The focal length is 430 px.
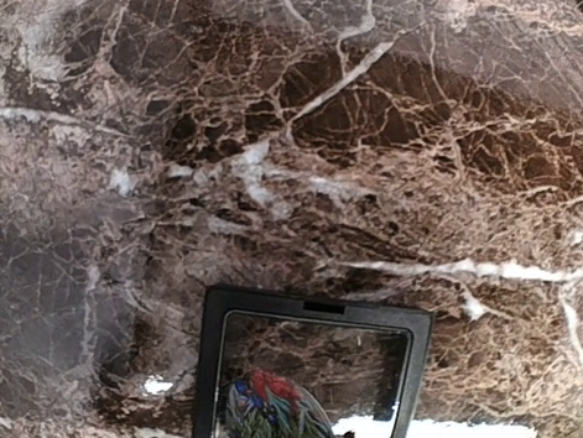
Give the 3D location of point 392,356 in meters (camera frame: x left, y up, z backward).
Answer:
(-0.032, -0.043, -0.126)

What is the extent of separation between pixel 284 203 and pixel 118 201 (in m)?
0.053

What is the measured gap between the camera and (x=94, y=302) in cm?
12.6

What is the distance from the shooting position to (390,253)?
0.133 m

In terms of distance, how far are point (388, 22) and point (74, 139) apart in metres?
0.113

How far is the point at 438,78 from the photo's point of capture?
0.135m

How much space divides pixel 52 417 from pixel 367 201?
0.134 meters

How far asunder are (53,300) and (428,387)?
0.131 m

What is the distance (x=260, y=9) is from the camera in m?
0.132

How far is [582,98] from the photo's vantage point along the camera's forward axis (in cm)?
13.9

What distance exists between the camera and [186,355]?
5.03 inches

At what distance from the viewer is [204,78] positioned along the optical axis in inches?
5.12

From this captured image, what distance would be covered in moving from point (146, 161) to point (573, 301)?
0.533 ft

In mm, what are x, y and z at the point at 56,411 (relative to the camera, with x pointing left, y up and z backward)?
(84, -68, -125)

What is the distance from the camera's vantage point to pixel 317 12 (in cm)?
13.3

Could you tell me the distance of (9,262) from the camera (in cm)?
12.5

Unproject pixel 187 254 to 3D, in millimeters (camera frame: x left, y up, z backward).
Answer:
(32, -11, -129)

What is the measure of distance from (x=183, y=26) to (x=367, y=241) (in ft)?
0.306
